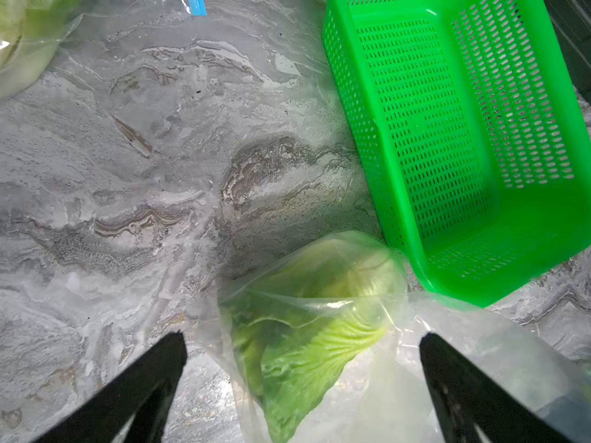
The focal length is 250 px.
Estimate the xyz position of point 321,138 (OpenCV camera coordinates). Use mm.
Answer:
(33, -96, 302)

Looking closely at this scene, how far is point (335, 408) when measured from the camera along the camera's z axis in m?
0.287

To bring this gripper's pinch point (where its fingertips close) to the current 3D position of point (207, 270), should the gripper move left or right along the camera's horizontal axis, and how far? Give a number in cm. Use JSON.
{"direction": "left", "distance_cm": 9.5}

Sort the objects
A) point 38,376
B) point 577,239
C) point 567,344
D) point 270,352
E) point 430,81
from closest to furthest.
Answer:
point 270,352 < point 38,376 < point 577,239 < point 430,81 < point 567,344

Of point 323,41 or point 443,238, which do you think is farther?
point 443,238

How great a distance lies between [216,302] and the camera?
10.42 inches

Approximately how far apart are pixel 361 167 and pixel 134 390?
29.1 cm

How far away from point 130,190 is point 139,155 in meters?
0.035

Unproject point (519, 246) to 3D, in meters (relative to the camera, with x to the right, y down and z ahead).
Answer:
(0.252, 0.026, 0.271)

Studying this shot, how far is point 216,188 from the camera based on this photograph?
272 mm

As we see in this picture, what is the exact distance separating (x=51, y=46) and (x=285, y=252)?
306 mm

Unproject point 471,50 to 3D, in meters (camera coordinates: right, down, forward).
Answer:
(0.251, -0.228, 0.332)

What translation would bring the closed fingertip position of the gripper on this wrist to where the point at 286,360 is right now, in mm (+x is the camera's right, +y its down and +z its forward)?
(-10, 53, 96)

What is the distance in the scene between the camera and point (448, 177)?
334mm

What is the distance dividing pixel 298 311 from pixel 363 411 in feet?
0.594

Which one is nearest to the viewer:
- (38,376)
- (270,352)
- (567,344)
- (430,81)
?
(270,352)

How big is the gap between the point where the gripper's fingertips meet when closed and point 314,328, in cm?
10.8

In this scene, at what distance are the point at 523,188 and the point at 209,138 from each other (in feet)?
1.350

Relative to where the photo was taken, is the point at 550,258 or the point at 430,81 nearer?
the point at 550,258

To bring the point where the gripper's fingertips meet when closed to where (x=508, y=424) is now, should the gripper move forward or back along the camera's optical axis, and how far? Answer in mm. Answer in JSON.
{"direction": "back", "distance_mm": 39}

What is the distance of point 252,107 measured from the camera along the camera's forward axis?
0.939ft

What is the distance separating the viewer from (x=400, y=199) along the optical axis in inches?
9.14

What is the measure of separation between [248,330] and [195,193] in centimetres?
14.3

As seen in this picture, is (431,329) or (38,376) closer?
(38,376)

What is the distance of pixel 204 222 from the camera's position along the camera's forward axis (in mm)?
267

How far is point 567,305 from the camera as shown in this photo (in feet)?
1.213

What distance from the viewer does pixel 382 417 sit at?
0.297m
